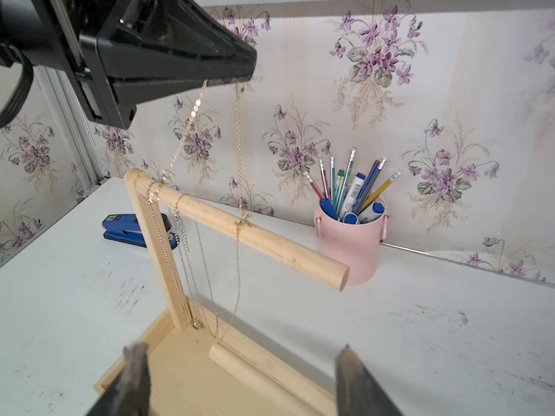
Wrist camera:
does the gripper need to shift right to line up with the wooden dowel at pixel x=297, y=256
[A] No
[B] Yes
=> B
what is distance of the jewelry display stand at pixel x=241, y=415 to the camera
[A] 8.4 inches
[B] 15.1 inches
=> B
how far away is the wooden dowel at pixel x=297, y=256 from the camera in this shot
[A] 9.6 inches
[B] 4.9 inches
=> A
What planar move lines the claw up with the jewelry display stand, no forward motion?
[A] right 0.1 inches, up 12.3 inches
[B] right 0.1 inches, down 12.3 inches
=> B
